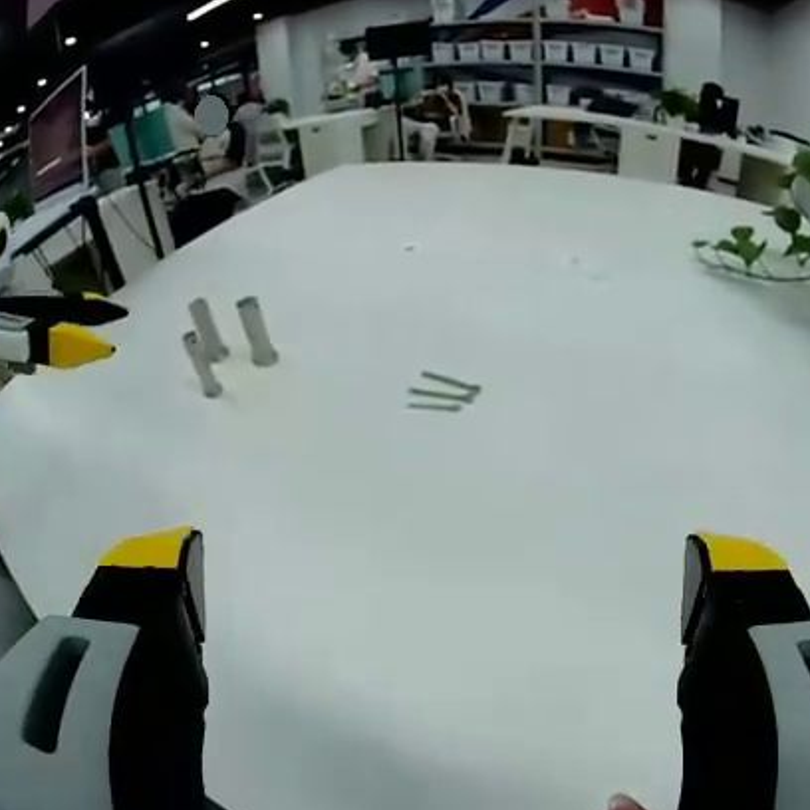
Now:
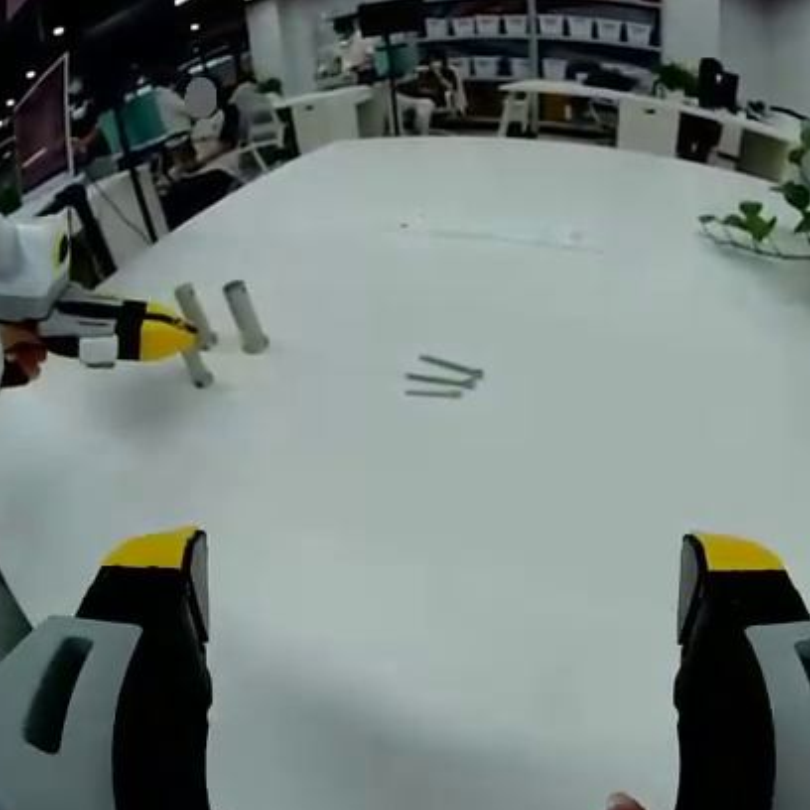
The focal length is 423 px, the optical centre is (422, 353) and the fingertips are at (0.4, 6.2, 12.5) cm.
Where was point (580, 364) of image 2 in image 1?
[575, 381]
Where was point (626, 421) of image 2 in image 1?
[617, 434]
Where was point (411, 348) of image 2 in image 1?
[413, 364]
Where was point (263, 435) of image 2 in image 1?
[270, 443]
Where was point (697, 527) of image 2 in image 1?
[700, 528]
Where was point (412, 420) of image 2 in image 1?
[413, 432]
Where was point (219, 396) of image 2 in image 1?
[228, 405]
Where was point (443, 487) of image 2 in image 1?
[442, 493]
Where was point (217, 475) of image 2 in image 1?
[223, 480]
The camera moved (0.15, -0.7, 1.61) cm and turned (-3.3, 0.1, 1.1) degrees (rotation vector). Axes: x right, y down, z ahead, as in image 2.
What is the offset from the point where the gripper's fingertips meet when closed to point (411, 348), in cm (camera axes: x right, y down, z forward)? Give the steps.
In image 1: (413, 364)
Lens distortion: small
With the camera's turn undone = (413, 364) rotated by (3.3, -0.1, -1.1) degrees = (412, 340)
Disparity in y = 340 − 348 = -8 px, too small to triangulate
Depth ≈ 34.4 cm
Right of the camera = (x − centre x) × depth / focal length = (411 − 422) × 34.4 / 423 = -0.9 cm
Down from the camera = (y − centre y) × depth / focal length = (348 − 353) × 34.4 / 423 = -0.4 cm
Offset = (right, down, depth) − fingertips = (-0.9, -0.4, 34.4) − (0.4, 6.2, 12.5) = (-1.3, -6.6, 21.9) cm
Would the fingertips close on that exact spot? no
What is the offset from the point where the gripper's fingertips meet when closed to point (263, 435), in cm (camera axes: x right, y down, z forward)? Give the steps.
In image 1: (270, 443)
Lens distortion: small
With the camera's turn undone = (270, 443) rotated by (3.3, -0.1, -1.1) degrees = (272, 421)
Disparity in y = 421 − 435 = -14 px
Pixels from centre = 421 − 353 = 68 px
Depth = (focal length × move down − pixels from centre × move ahead) / disparity = (423 × (-0.7) − 68 × 1.61) / (-14) = (-296.1 − 109.48) / (-14) = -405.58 / (-14) = 29.0 cm
Right of the camera ≈ -11.6 cm
Down from the camera ≈ 6.0 cm
Offset = (right, down, depth) − fingertips = (-11.6, 6.0, 29.0) − (0.4, 6.2, 12.5) = (-12.0, -0.2, 16.5) cm
Would the fingertips close on that exact spot? no
